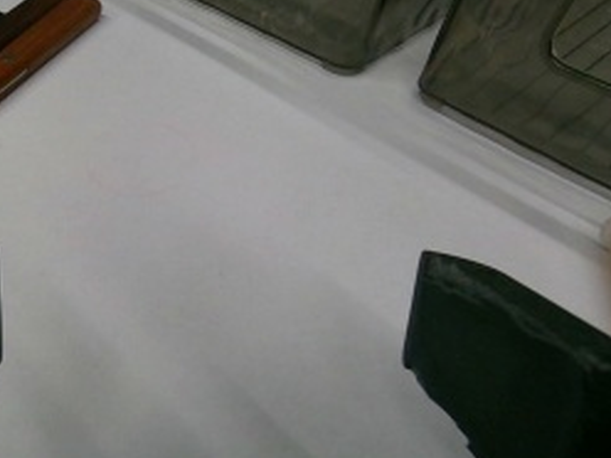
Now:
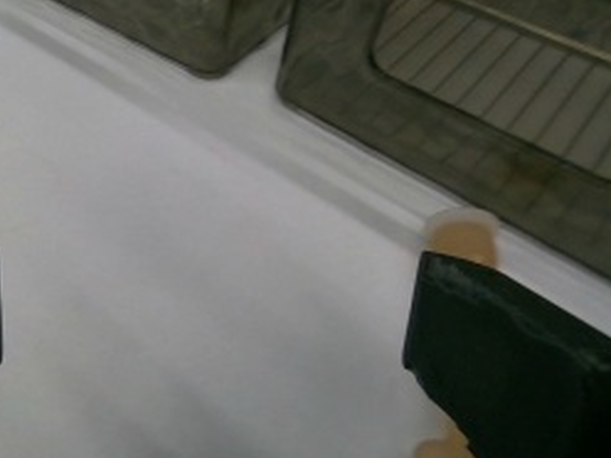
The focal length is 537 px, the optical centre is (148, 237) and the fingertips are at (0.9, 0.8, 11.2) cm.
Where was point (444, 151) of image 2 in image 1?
out of view
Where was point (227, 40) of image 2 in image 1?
[372, 35]
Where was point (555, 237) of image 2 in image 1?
out of view
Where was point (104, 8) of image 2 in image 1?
[238, 1]
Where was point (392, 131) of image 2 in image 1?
[553, 132]
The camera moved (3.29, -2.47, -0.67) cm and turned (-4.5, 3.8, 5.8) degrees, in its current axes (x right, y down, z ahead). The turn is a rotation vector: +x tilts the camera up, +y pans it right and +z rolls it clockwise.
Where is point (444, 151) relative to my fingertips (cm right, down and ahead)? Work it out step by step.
Match in image 1: out of view, so can't triangulate
Estimated depth ≈ 17.5 cm
Right of the camera = (x - centre x) × depth / focal length = (444 - 148) × 17.5 / 537 = 9.6 cm
Down from the camera = (y - centre y) × depth / focal length = (151 - 237) × 17.5 / 537 = -2.8 cm
From the fingertips = (right, down, depth) - fingertips = (9.6, -2.8, 17.5) - (0.9, 0.8, 11.2) = (8.7, -3.6, 6.3) cm
Between the fingers? no
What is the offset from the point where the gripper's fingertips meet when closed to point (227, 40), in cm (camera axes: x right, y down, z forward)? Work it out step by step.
Match in image 1: (372, 35)
Lens distortion: small
With the camera's turn undone = (372, 35) rotated by (4.5, -3.8, -5.8) degrees = (315, -29)
Disparity in x = 315 - 227 = 88 px
Pixels from centre = 315 - 148 = 167 px
Depth = (focal length × move right - pixels from centre × move ahead) / disparity = (537 × 3.29 - 167 × (-0.67)) / 88 = (1766.73 - (-111.89)) / 88 = 1878.62 / 88 = 21.3 cm
Right of the camera = (x - centre x) × depth / focal length = (227 - 148) × 21.3 / 537 = 3.1 cm
Down from the camera = (y - centre y) × depth / focal length = (40 - 237) × 21.3 / 537 = -7.8 cm
From the fingertips = (right, down, depth) - fingertips = (3.1, -7.8, 21.3) - (0.9, 0.8, 11.2) = (2.2, -8.6, 10.1) cm
Between the fingers? no
